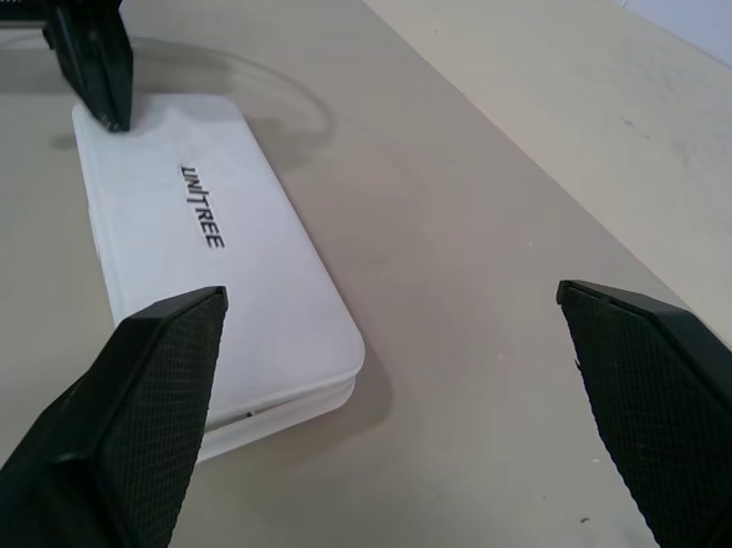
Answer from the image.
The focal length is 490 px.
the spot at (139,460) depth value:
6.3 centimeters
Euclidean distance the spot at (187,198) to the spot at (242,170):
3.6 centimeters
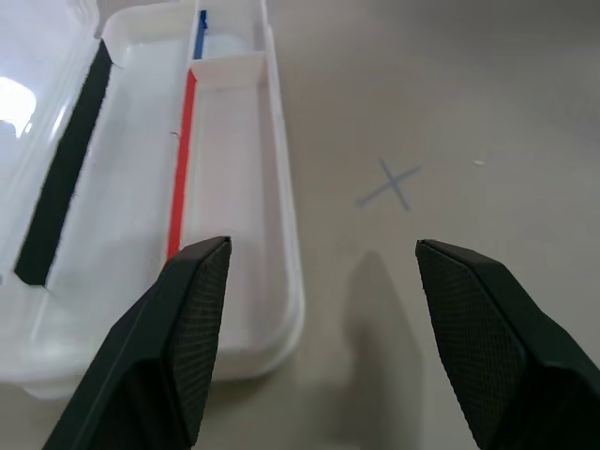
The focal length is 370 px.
the spot at (277,369) depth value:
11.7 centimeters
Euclidean distance the spot at (277,369) to the spot at (451,314):
5.9 centimeters
